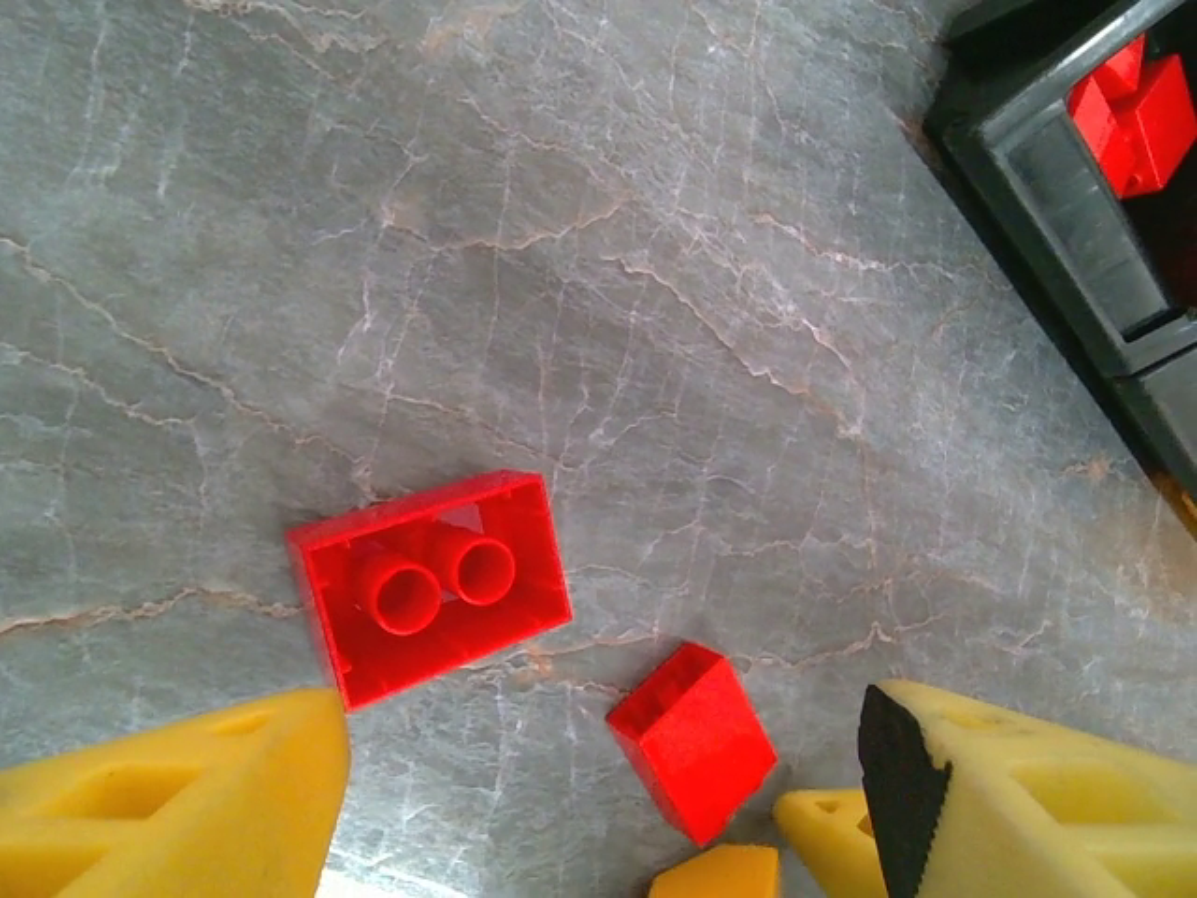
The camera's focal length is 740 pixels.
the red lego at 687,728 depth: 18 cm
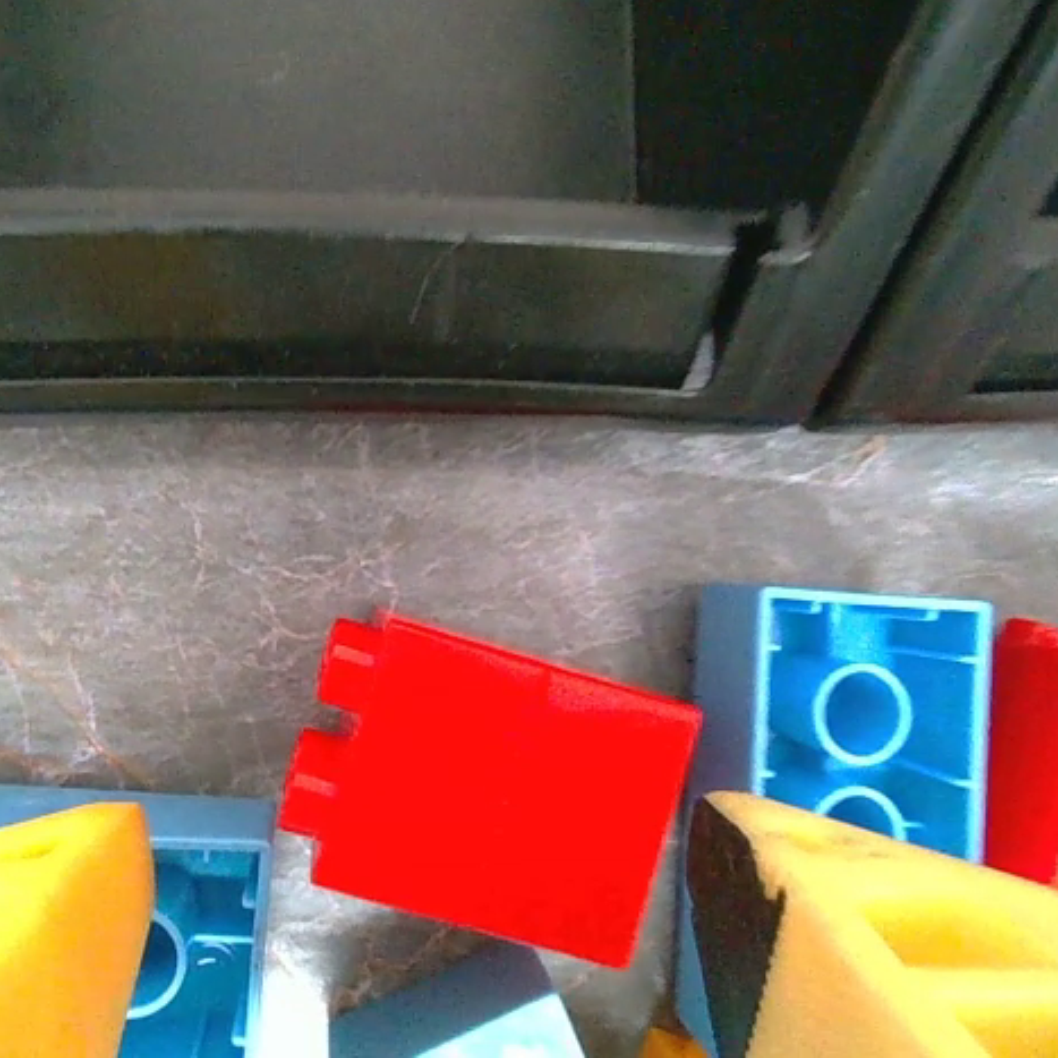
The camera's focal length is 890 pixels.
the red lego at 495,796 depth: 11 cm
